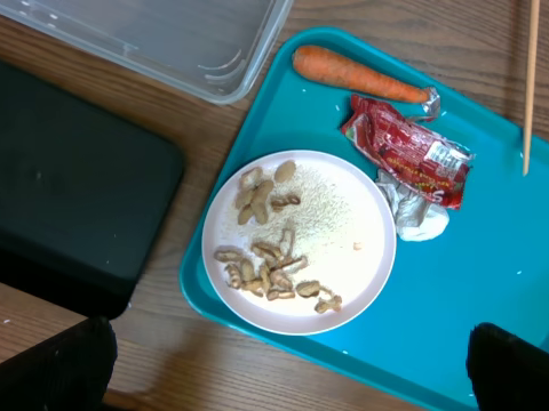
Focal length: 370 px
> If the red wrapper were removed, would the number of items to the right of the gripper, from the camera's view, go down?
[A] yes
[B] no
[A] yes
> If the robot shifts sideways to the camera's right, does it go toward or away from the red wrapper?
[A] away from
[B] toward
[B] toward
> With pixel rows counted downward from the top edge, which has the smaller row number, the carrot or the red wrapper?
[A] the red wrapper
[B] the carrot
[B] the carrot
